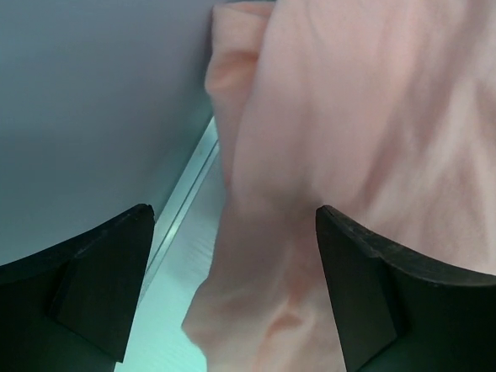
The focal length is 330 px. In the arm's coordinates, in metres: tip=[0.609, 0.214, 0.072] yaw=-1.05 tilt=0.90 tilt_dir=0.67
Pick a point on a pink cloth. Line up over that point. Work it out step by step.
Pink cloth: pixel (360, 90)
Spot straight below the gripper: (233, 210)
Error right in the picture ≈ 0.058 m
Error up in the picture ≈ 0.054 m
Picture right, in the arm's axes = (cos(yaw), sin(yaw)) = (cos(-1.05), sin(-1.05)) = (0.498, -0.867)
Picture up, in the arm's axes = (-sin(yaw), cos(yaw)) = (0.867, 0.498)
Move = error right · picture right + error up · picture up = 0.058 · (0.498, -0.867) + 0.054 · (0.867, 0.498) = (0.076, -0.023) m
New position = tip + move = (0.609, 0.214) + (0.076, -0.023) = (0.685, 0.191) m
Length of the move = √(0.076² + (-0.023)²) = 0.079 m
Lined up to begin with (within 0.02 m)? 0.079 ≥ 0.02, so no
